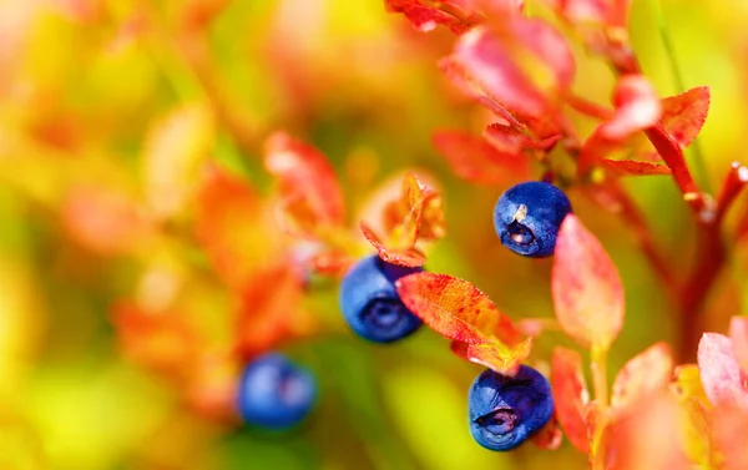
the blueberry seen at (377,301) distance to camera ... 14 centimetres.
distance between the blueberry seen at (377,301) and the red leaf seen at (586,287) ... 2 centimetres.
